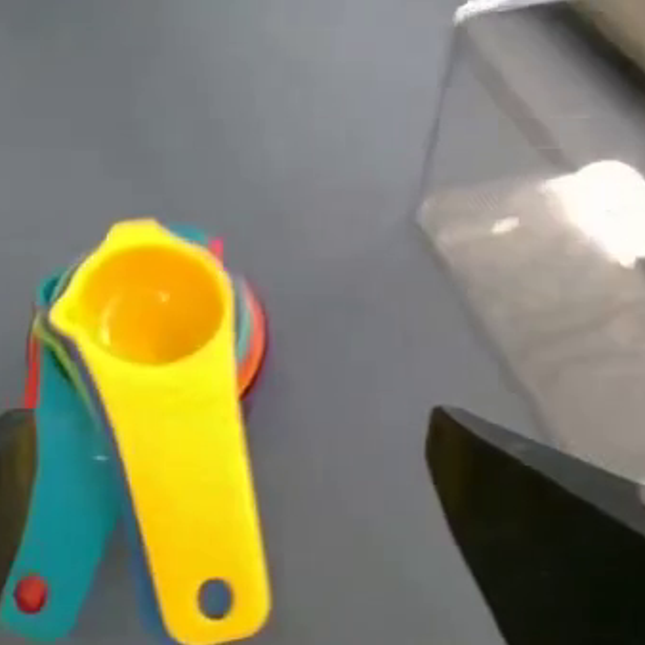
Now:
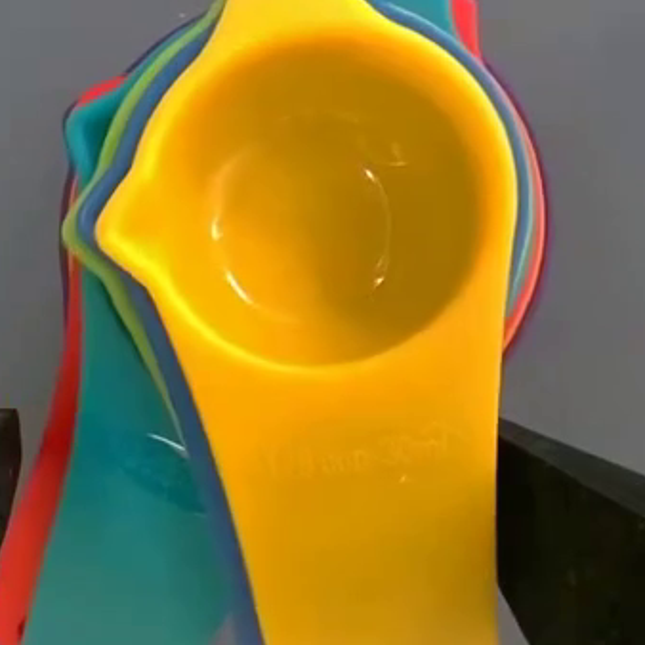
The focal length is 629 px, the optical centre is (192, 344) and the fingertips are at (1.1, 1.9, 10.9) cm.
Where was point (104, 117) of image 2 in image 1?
[52, 281]
